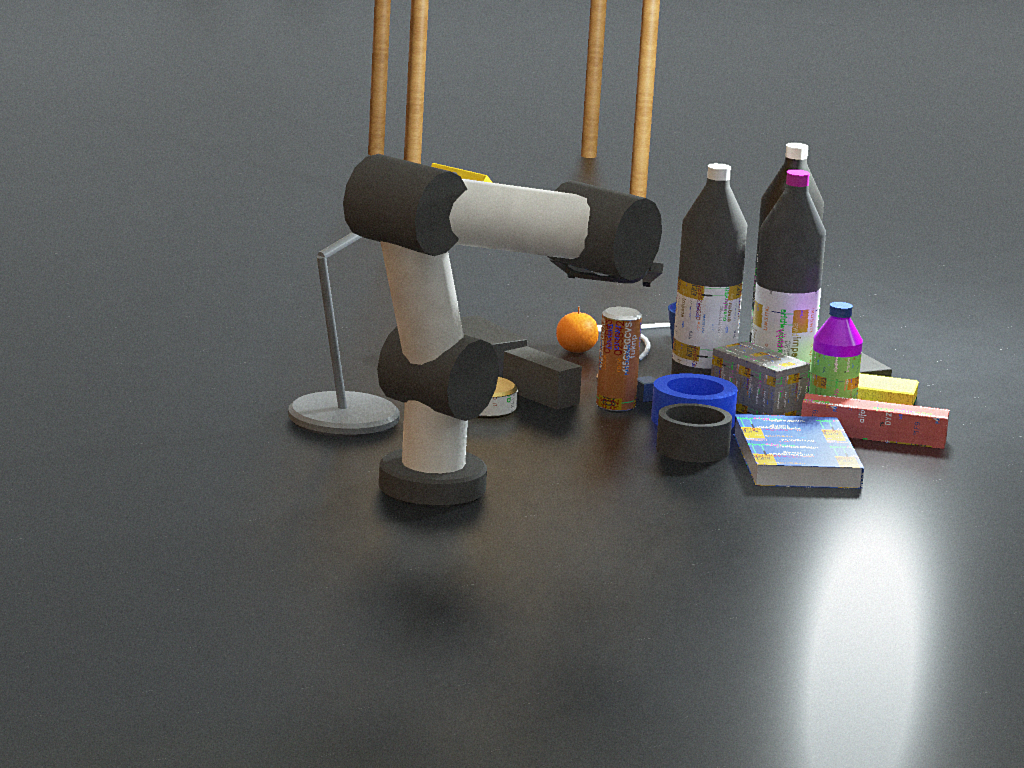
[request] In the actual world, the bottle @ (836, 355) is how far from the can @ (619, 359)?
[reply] ~0.29 metres
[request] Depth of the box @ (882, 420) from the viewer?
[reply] ~4.15 metres
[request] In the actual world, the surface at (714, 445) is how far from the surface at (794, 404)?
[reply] ~0.22 metres
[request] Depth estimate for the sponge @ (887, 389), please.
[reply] ~4.29 metres
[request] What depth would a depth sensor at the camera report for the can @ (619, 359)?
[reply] ~4.18 metres
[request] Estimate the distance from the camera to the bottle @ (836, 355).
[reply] ~4.19 metres
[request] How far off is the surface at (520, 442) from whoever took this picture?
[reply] ~4.07 metres
